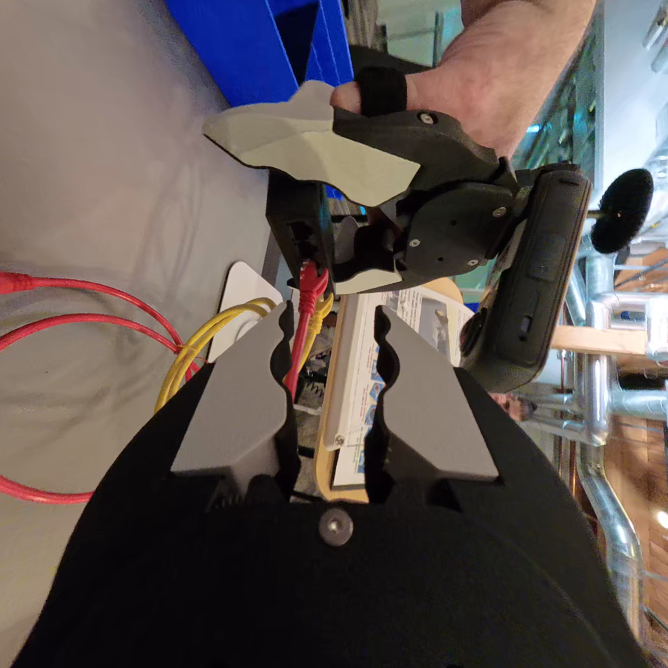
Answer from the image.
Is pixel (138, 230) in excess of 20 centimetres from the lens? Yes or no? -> Yes.
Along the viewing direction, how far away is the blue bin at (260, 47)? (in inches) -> That's 10.5 inches.
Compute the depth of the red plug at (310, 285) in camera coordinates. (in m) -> 0.162 metres.
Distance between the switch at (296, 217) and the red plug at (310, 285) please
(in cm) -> That's roughly 4.0 centimetres.
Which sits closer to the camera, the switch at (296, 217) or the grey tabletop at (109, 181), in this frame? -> Should be the switch.
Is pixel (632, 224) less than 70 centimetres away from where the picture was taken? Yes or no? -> No.
